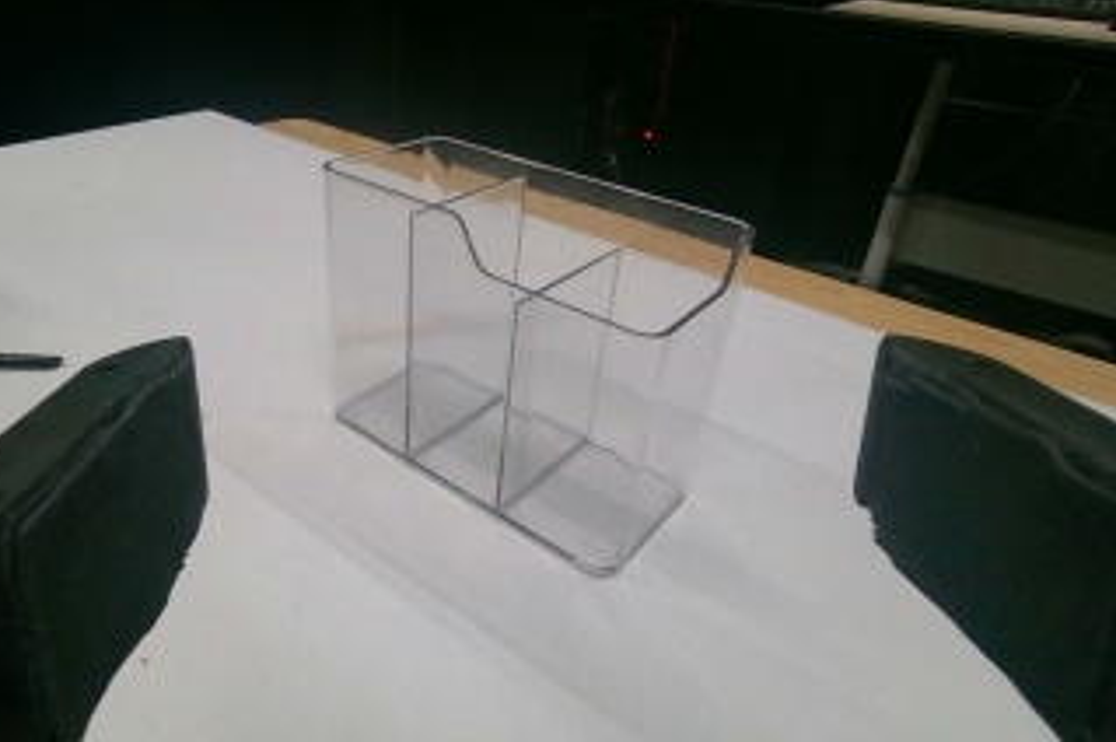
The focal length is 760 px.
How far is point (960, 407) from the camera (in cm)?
7.7
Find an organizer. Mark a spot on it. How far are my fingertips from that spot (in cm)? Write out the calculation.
Where the fingertips would meet: pixel (520, 366), depth: about 11.2 cm
Organizer: pixel (571, 418), depth: about 21.7 cm
Ahead = object depth - fingertip depth = 21.7 - 11.2 = 10.5 cm
Right of the fingertips: about 2.3 cm
Down from the fingertips: about 2.1 cm
Straight-line distance = sqrt(ahead^2 + right^2 + down^2) = sqrt(10.5^2 + 2.3^2 + 2.1^2) = 11.0 cm
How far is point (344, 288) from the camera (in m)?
0.268
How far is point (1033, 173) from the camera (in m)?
1.551
